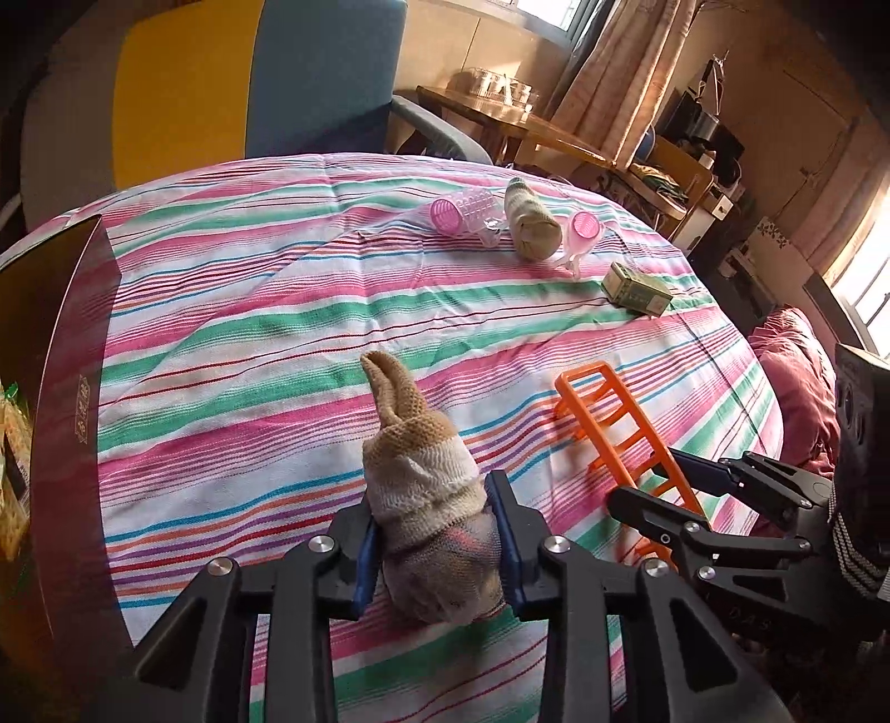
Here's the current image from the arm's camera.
What width must the gripper clear to close on the rolled beige-and-white sock?
A: 0.032 m
B: 0.055 m
C: 0.011 m
D: 0.019 m
A
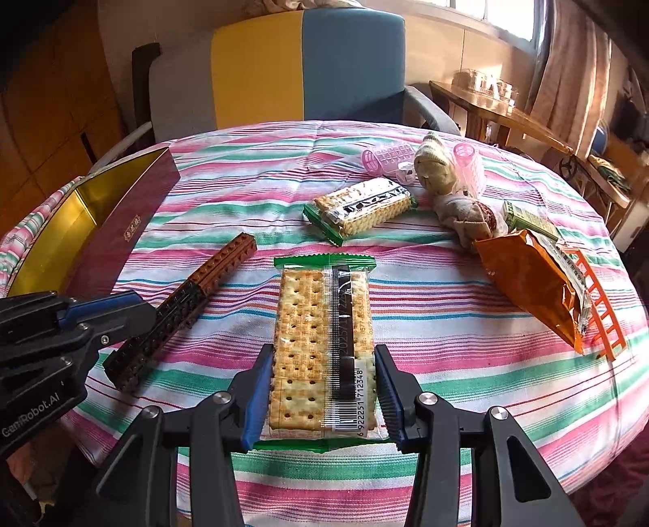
What width must the gripper clear to close on the cracker pack?
A: 0.023 m
B: 0.032 m
C: 0.046 m
C
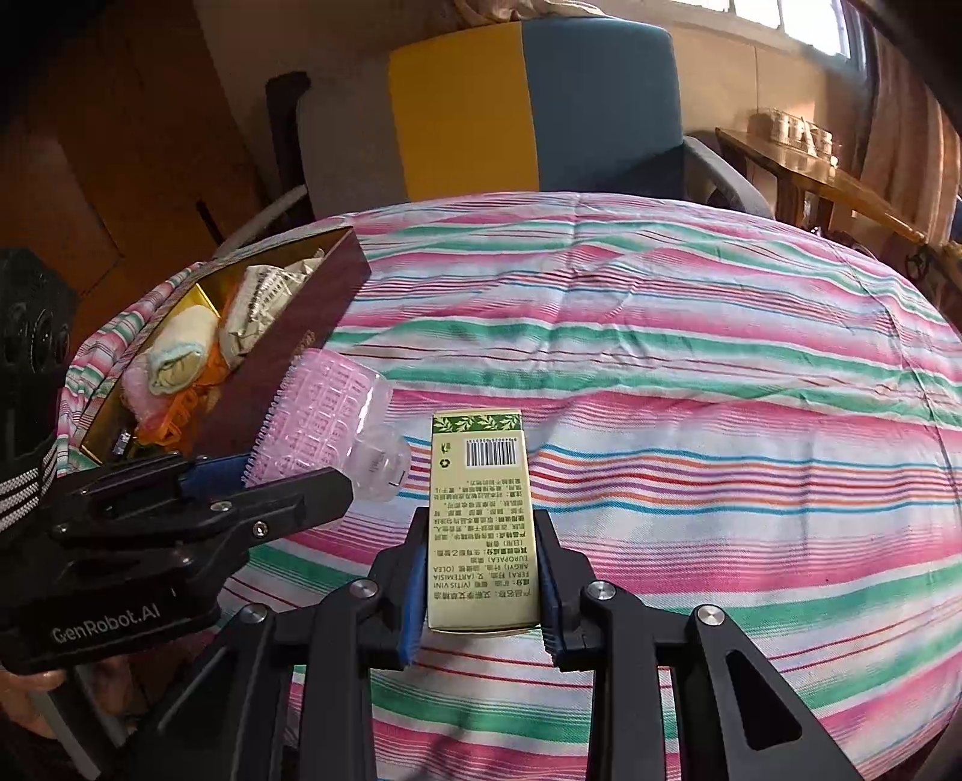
What width must the gripper clear to close on the green box?
A: 0.029 m
B: 0.017 m
A
